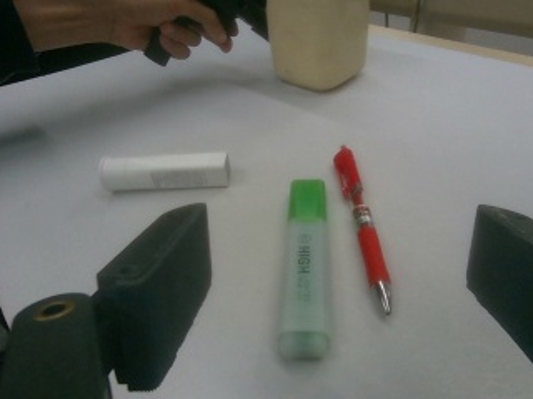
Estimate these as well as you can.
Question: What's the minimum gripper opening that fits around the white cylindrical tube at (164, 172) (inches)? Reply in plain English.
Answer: The span of the white cylindrical tube at (164, 172) from edge to edge is 0.9 inches.

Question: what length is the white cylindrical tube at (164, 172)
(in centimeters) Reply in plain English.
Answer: At full length, the white cylindrical tube at (164, 172) measures close to 9.1 centimeters.

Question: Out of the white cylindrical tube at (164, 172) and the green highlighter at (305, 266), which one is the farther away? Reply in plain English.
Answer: Given the white cylindrical tube at (164, 172) and the green highlighter at (305, 266), the farther one from the lens is the white cylindrical tube.

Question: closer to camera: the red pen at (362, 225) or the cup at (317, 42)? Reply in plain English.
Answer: For the red pen at (362, 225) versus the cup at (317, 42), closer to the camera is the red pen.

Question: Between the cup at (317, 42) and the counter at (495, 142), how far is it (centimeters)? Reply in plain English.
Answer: The Euclidean distance from the counter at (495, 142) to the cup at (317, 42) measures 18.3 centimeters.

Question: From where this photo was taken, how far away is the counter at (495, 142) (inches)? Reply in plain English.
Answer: In this image, the depth of the counter at (495, 142) is roughly 11.6 inches.

